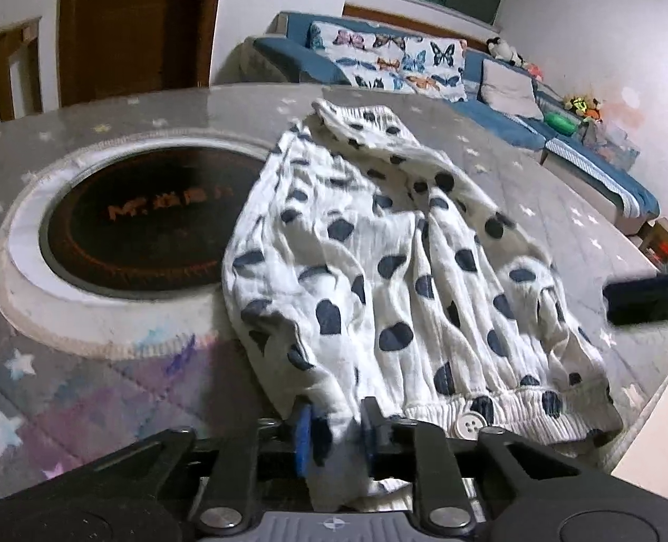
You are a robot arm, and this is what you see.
Check: the spot at pixel (325, 20) nearer than 400 cm to camera?
(A) Yes (B) No
Answer: A
Estimate depth: the spot at pixel (598, 499).
(A) 10.3 cm (B) 5.1 cm
Answer: B
Estimate depth: the spot at pixel (499, 213).
(A) 14.0 cm (B) 29.8 cm (C) 63.5 cm
Answer: B
Can you tell how far the spot at pixel (46, 105) is from the camera?
(A) 158.1 cm (B) 235.2 cm
Answer: A
Find the depth of the spot at pixel (315, 390).
(A) 15.3 cm (B) 23.7 cm (C) 9.9 cm
Answer: A
Depth estimate for the spot at pixel (260, 271), please.
(A) 22.7 cm (B) 47.0 cm
Answer: A
What distance is the spot at pixel (230, 218) from the camera at?
(A) 96.8 cm (B) 53.4 cm (C) 29.5 cm
Answer: C
